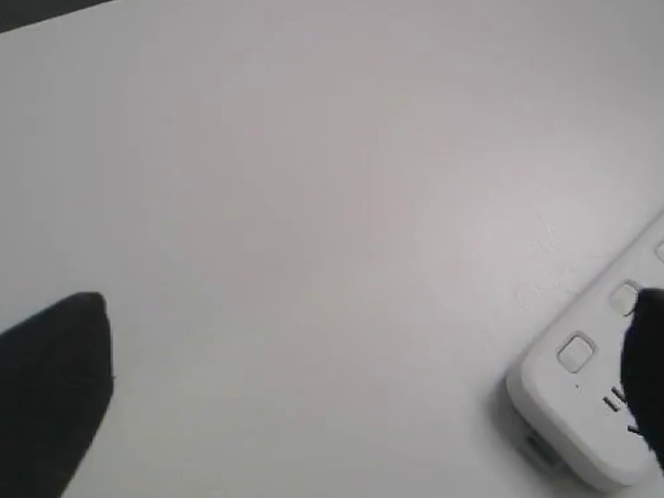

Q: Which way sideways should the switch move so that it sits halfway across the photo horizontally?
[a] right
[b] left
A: b
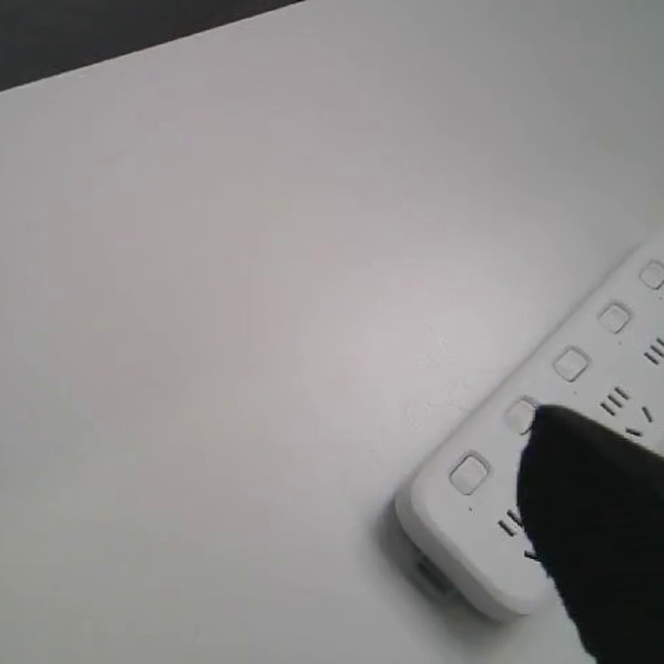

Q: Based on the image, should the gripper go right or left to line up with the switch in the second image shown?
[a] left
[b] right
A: b
